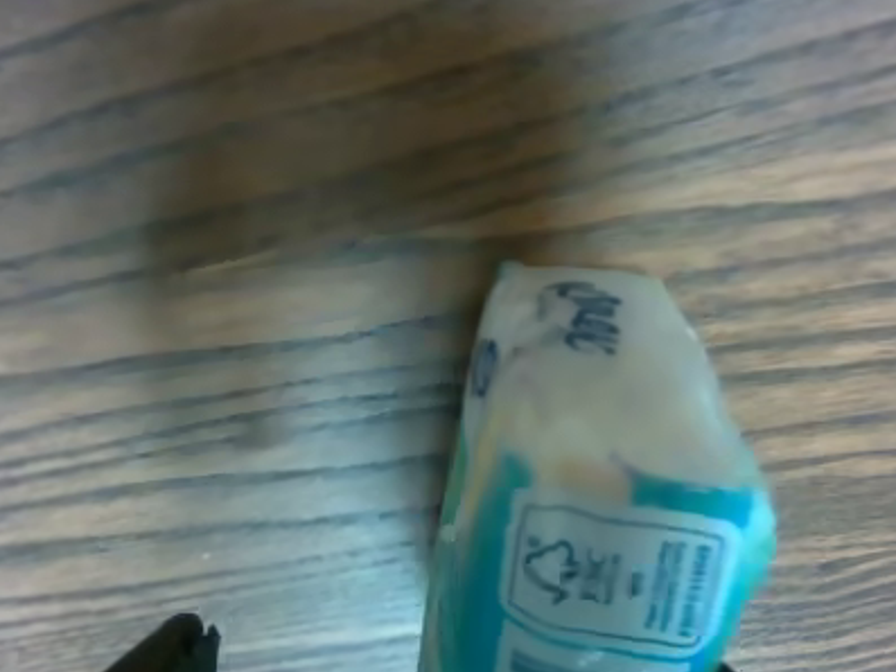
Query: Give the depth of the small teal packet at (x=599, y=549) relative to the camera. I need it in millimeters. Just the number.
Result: 62
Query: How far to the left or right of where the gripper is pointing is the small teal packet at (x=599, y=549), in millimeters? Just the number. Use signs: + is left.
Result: -13
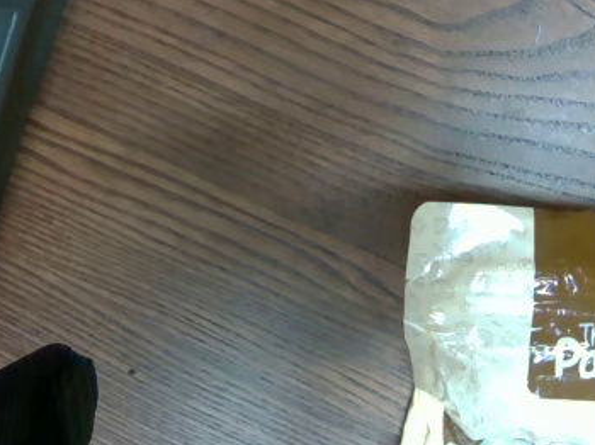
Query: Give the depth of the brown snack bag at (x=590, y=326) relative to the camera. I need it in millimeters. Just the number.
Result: 189
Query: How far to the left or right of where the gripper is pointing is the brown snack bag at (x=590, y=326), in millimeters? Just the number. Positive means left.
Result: -85
